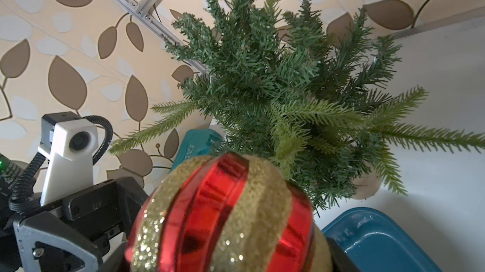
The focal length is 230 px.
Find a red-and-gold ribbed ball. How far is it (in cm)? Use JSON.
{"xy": [227, 256], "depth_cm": 6.9}
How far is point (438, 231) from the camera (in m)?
0.320
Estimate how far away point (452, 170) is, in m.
0.338
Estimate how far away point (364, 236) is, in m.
0.376
